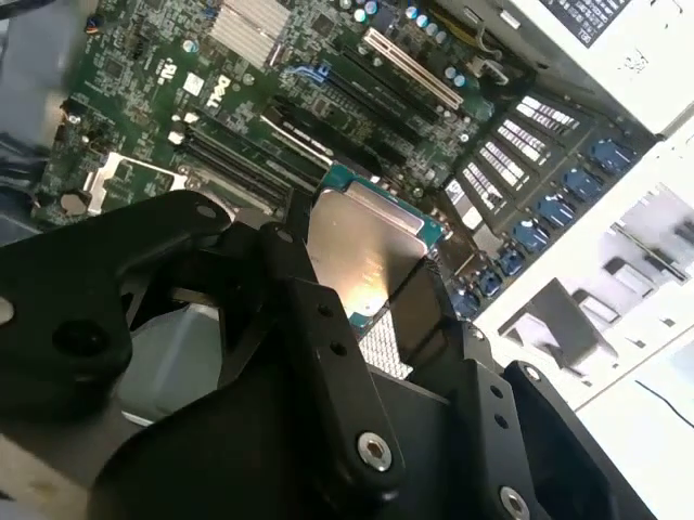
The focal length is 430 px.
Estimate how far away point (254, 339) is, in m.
0.093
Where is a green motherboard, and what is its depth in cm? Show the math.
Position in the image: (215, 98)
Edges: (64, 112), (496, 112)
Apparent size = 496 − 64 = 432 px
Real size ≈ 33.7 cm
Distance from the camera = focal length × real size ÷ apparent size = 430 × 33.7 ÷ 432 = 33.5 cm
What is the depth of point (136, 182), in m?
0.363
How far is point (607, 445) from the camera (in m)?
0.616
